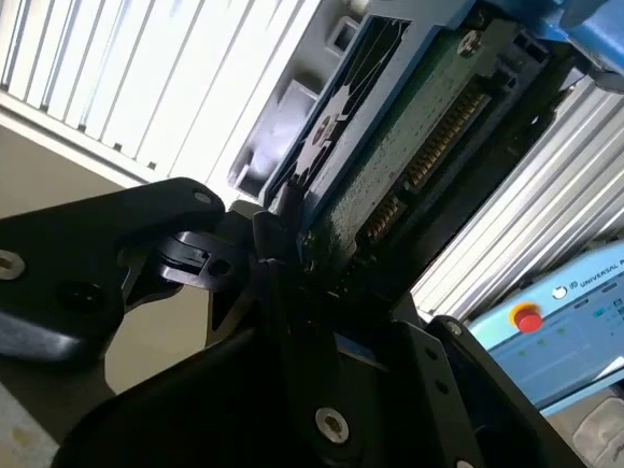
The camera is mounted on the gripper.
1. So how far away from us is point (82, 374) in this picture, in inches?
2.6 inches
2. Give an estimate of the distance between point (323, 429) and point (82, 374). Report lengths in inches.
1.5 inches
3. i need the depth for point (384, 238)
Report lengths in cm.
10.4 centimetres
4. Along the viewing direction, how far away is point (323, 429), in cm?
6.5 centimetres
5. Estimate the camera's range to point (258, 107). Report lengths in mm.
443 millimetres
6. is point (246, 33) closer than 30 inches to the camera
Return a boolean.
True
